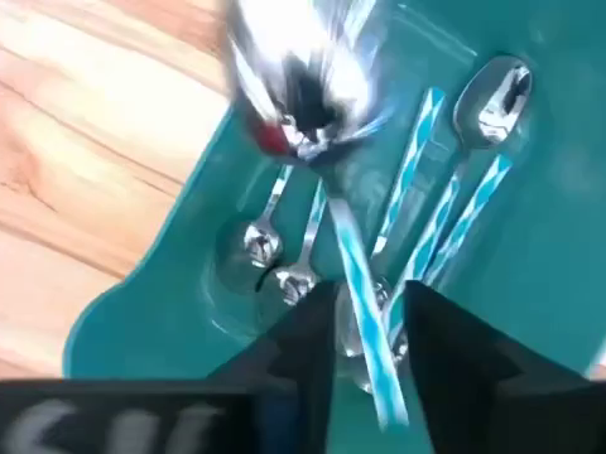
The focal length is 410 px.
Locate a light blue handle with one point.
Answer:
(359, 284)

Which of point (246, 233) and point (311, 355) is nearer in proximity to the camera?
point (311, 355)

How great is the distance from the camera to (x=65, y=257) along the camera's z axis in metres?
0.263

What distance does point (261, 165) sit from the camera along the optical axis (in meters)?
0.257

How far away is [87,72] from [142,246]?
109 mm

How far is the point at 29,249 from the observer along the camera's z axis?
262 mm

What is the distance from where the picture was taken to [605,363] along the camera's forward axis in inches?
11.39

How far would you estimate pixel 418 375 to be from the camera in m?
0.089

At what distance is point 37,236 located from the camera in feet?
0.858

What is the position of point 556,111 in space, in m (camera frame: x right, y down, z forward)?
(0.155, -0.071, 0.238)

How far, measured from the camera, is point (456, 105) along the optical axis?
0.258 metres

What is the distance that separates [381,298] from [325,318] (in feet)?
0.612

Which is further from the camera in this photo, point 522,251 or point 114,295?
point 522,251

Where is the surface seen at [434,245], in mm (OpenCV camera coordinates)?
(88, 12, 265)

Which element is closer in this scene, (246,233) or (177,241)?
(177,241)

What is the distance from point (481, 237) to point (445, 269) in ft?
0.104

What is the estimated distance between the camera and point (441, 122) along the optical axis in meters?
0.262

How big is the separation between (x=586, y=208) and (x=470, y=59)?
12.2 centimetres
